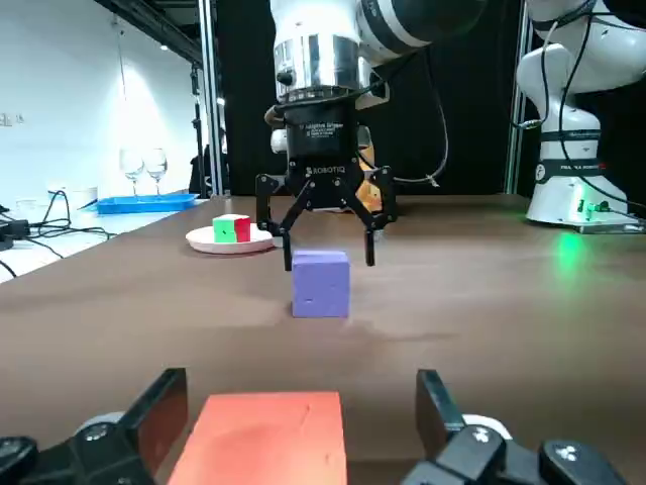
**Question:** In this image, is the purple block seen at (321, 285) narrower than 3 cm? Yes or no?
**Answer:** no

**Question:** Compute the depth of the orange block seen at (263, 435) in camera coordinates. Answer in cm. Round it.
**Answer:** The orange block seen at (263, 435) sits about 16 cm away.

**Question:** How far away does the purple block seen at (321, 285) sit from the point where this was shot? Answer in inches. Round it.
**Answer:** Estimated at 16 in.

